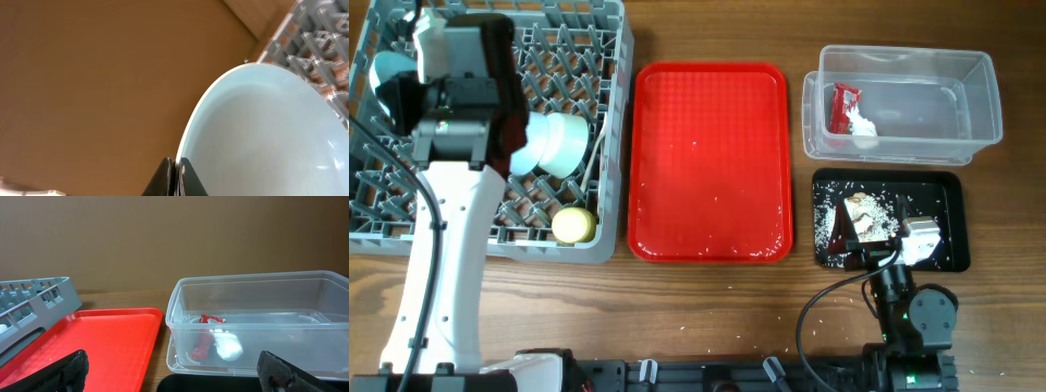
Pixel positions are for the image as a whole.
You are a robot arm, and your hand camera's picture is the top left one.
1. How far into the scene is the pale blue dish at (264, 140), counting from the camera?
13.7 cm
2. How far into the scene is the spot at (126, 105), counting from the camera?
51.1 cm
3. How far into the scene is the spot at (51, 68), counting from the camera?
42.9 cm
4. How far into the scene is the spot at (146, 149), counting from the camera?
56.1 cm
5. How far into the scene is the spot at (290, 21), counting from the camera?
41.0 cm
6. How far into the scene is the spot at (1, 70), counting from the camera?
39.8 cm
